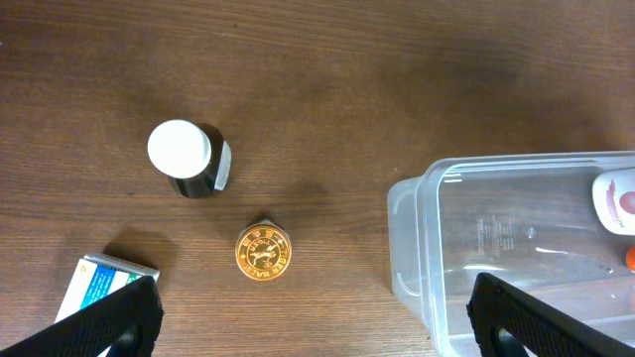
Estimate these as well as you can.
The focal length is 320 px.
Is the dark bottle at 189,148 at a distance of less than 50 mm from the tips of the gripper fingers?
A) Yes B) No
B
which way to nudge the arm for the container at 494,216, left or right
A) right B) left
A
Depth of the container at 494,216 from the viewer?
A) 318 mm B) 157 mm
A
